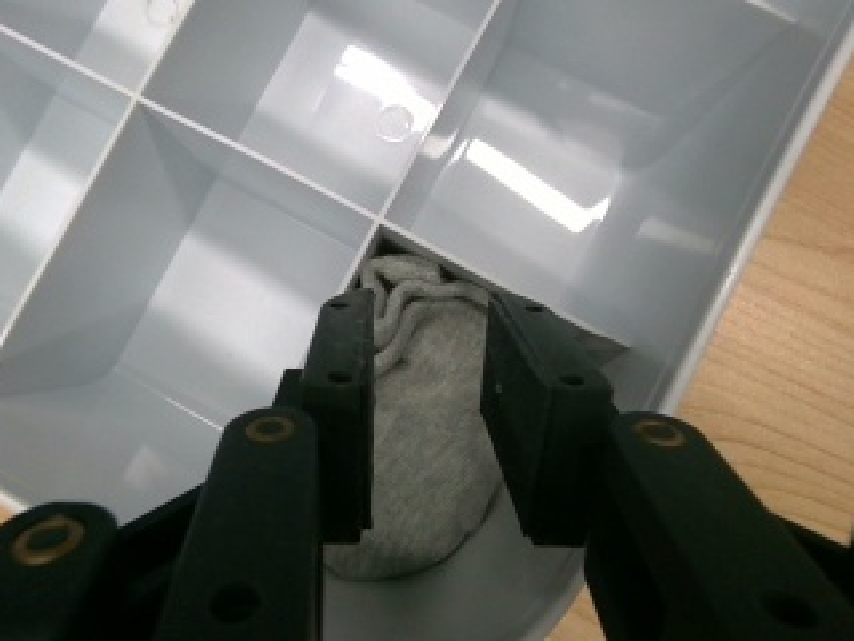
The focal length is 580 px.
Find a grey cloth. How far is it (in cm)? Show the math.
Location: (436, 476)
Opposite edges: (405, 572), (444, 278)
Span in the image = sqrt((444 - 405)**2 + (572 - 278)**2) = 297 px
Physical span ~ 7.7 cm
Depth = focal length * physical span / span in the image = 580 * 7.7 / 297 = 15.0 cm
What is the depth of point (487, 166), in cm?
17.9
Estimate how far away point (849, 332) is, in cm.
17.2
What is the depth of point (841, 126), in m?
0.176
